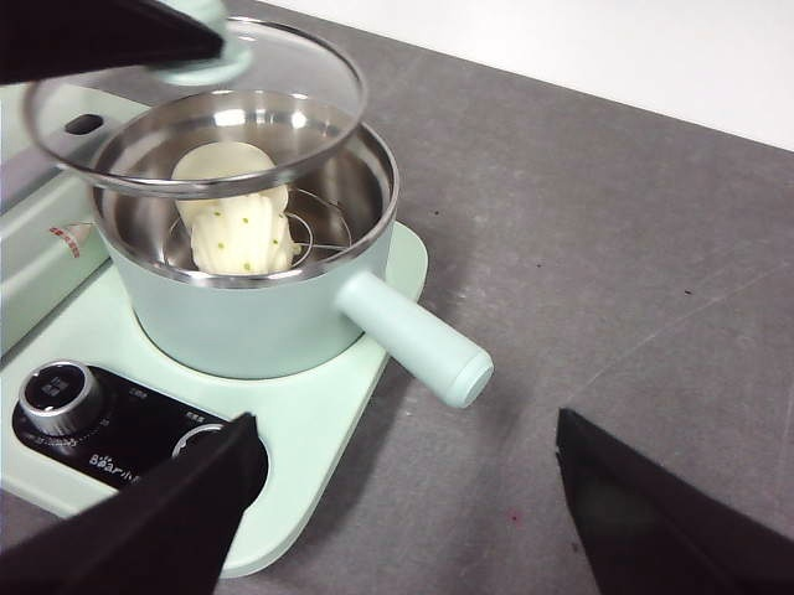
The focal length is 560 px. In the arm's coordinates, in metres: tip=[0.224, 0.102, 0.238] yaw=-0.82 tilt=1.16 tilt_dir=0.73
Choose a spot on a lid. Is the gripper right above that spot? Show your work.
Lid: at (299, 105)
Where the gripper would land: below the image
Error right in the image ≈ -0.063 m
Error up in the image ≈ 0.253 m
Image right, in the arm's axes = (cos(yaw), sin(yaw)) = (cos(-0.82), sin(-0.82)) = (0.682, -0.731)
Image up, in the arm's axes = (-sin(yaw), cos(yaw)) = (0.731, 0.682)
Move = error right × image right + error up × image up = -0.063 × (0.682, -0.731) + 0.253 × (0.731, 0.682) = (0.142, 0.219) m
Goal = tip + move = (0.224, 0.102) + (0.142, 0.219) = (0.366, 0.321) m
Length of the move = √(0.142² + 0.219²) = 0.261 m
Lined up (within 0.02 m)? 0.261 ≥ 0.02, so no
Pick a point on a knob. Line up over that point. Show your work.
Knob: at (58, 397)
Where the gripper would land: below the image
Error right in the image ≈ -0.161 m
Error up in the image ≈ 0.090 m
Image right, in the arm's axes = (cos(yaw), sin(yaw)) = (cos(-0.82), sin(-0.82)) = (0.682, -0.731)
Image up, in the arm's axes = (-sin(yaw), cos(yaw)) = (0.731, 0.682)
Move = error right × image right + error up × image up = -0.161 × (0.682, -0.731) + 0.090 × (0.731, 0.682) = (-0.044, 0.179) m
Goal = tip + move = (0.224, 0.102) + (-0.044, 0.179) = (0.180, 0.281) m
Length of the move = √((-0.044)² + 0.179²) = 0.184 m
Already lined up (within 0.02 m)? 0.184 ≥ 0.02, so no
